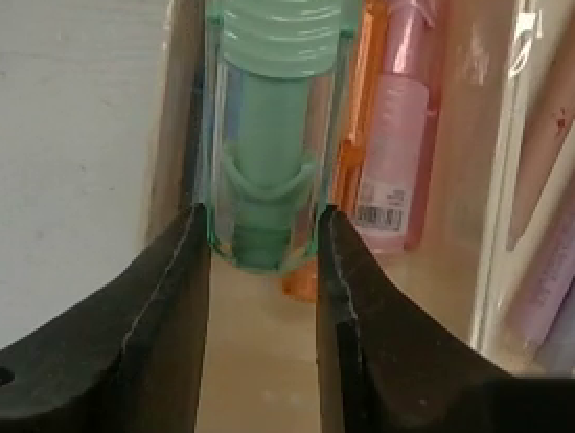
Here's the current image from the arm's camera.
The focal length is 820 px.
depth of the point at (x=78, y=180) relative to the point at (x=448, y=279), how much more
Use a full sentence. The depth of the point at (x=78, y=180) exceeds that of the point at (x=448, y=279) by 0.043 meters.
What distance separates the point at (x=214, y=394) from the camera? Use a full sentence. Along the camera's viewing axis, the point at (x=214, y=394) is 0.246 meters out.
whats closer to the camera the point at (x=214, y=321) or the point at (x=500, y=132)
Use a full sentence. The nearer to the camera, of the point at (x=214, y=321) and the point at (x=500, y=132), is the point at (x=500, y=132).
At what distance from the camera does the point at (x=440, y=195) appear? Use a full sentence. The point at (x=440, y=195) lies at roughly 0.216 meters from the camera.
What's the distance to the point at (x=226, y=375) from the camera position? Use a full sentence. From the viewpoint of this photo, the point at (x=226, y=375) is 0.246 meters away.
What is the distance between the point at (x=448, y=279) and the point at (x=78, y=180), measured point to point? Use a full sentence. distance from the point at (x=448, y=279) to the point at (x=78, y=180) is roughly 0.112 meters
